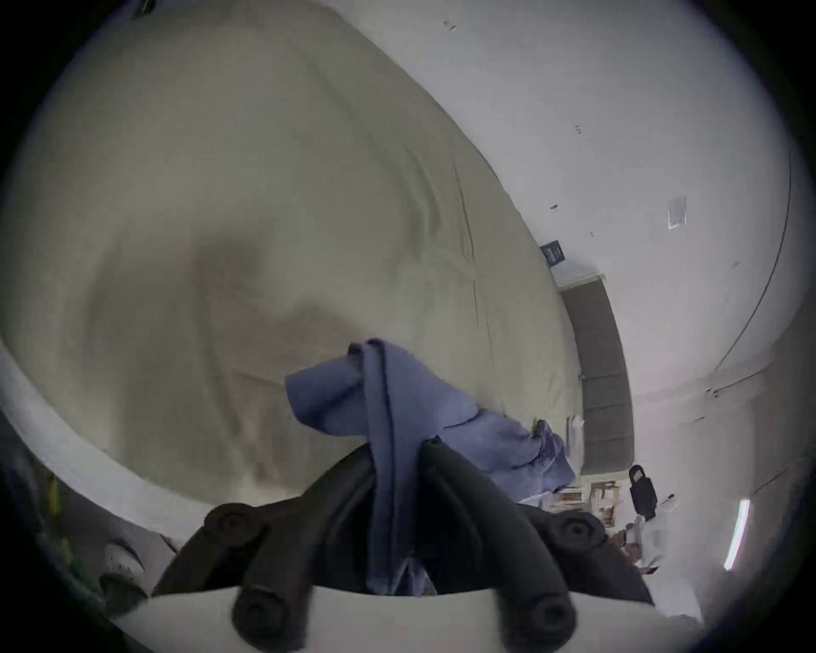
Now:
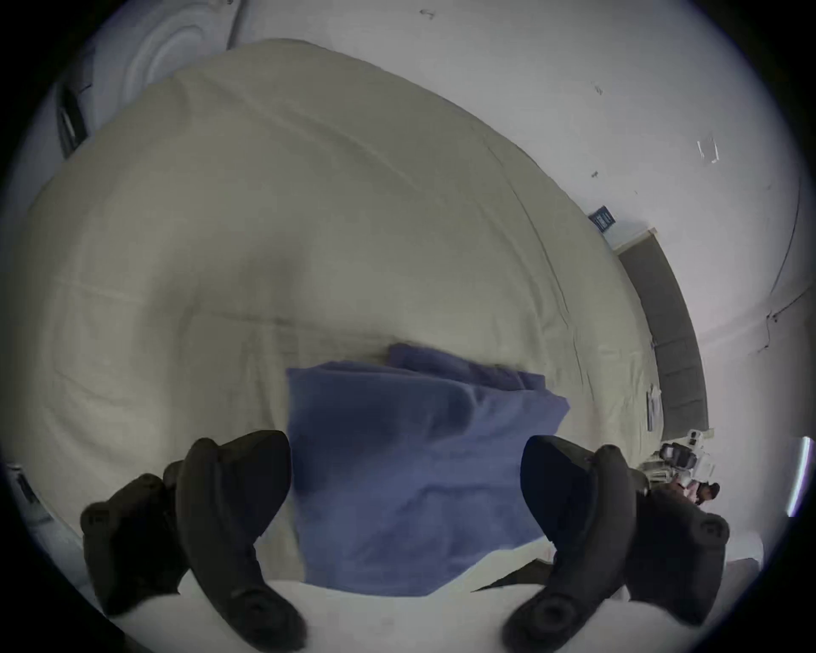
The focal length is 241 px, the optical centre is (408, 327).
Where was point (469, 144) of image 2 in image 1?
[426, 124]
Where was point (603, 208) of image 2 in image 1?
[556, 243]
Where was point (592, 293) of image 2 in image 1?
[511, 278]
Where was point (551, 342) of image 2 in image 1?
[435, 258]
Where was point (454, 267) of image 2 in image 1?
[347, 151]
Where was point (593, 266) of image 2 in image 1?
[523, 268]
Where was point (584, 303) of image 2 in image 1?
[496, 274]
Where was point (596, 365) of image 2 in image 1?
[498, 330]
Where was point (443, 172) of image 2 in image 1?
[381, 117]
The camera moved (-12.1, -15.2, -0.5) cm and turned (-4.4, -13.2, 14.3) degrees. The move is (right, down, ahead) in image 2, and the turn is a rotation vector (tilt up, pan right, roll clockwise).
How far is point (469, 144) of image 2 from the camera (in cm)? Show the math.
Same point in image 1: (426, 124)
Lens distortion: too large to triangulate
Depth ≈ 42.9 cm
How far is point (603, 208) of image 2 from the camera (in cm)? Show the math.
Same point in image 1: (556, 243)
Lens distortion: too large to triangulate
Depth ≈ 91.0 cm
